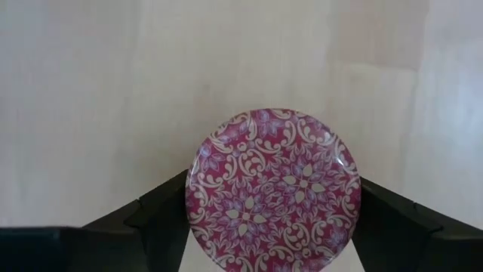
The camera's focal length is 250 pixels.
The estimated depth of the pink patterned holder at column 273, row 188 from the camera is 8.2 cm.
